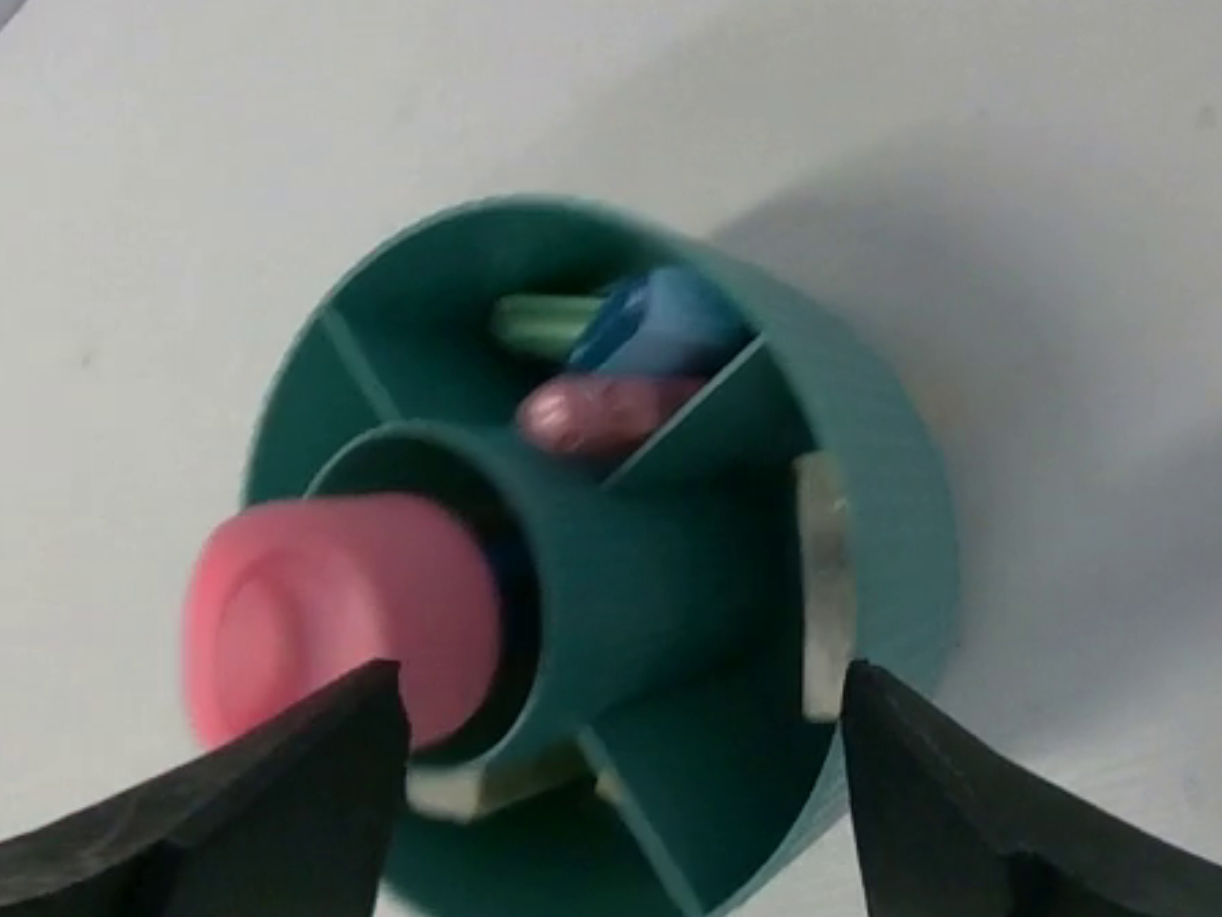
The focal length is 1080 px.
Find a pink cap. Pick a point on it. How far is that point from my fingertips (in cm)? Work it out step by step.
Where the fingertips would meet: pixel (620, 690), depth ≈ 14.9 cm
Pink cap: pixel (334, 620), depth ≈ 15.0 cm
Ahead = object depth - fingertip depth = 15.0 - 14.9 = 0.1 cm
Right of the fingertips ≈ -4.0 cm
Down from the fingertips ≈ -0.9 cm
Total distance = √(ahead² + right² + down²) = √(0.1² + (-4.0)² + (-0.9)²) = 4.1 cm
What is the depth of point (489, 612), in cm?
17.1
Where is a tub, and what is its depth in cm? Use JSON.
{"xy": [890, 492], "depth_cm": 19.5}
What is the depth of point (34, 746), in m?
0.462
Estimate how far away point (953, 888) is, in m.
0.092
